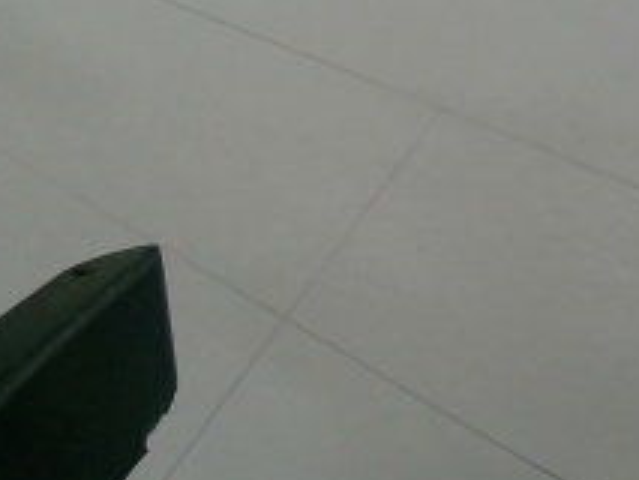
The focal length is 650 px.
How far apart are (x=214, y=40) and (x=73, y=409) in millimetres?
225

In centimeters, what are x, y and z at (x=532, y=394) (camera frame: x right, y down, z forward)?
(5.9, 4.3, 17.3)

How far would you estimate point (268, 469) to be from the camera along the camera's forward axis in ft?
0.60

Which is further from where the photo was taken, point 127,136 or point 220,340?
point 127,136

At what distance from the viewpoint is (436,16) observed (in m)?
0.25

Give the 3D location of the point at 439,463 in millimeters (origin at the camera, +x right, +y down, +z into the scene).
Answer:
(32, 60, 171)

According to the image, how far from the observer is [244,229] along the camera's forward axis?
0.736 feet

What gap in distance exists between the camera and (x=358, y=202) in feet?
0.72

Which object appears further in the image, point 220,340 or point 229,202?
point 229,202

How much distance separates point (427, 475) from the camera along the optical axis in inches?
6.71

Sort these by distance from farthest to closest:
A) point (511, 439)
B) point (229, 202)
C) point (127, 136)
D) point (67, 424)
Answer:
point (127, 136)
point (229, 202)
point (511, 439)
point (67, 424)

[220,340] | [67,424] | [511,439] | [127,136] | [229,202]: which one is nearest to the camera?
[67,424]

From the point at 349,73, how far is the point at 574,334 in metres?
0.13

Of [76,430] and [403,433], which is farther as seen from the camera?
[403,433]

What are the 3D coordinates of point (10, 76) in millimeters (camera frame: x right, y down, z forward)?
(-125, -67, 292)

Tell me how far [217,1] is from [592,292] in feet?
0.65

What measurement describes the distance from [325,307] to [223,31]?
5.34 inches

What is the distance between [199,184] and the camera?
0.783ft

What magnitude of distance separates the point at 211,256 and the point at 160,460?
6.5 centimetres

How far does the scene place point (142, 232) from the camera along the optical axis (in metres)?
0.23

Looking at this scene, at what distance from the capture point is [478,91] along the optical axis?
230 mm

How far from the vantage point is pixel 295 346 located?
19.9 centimetres

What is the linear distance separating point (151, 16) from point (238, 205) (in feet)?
0.37
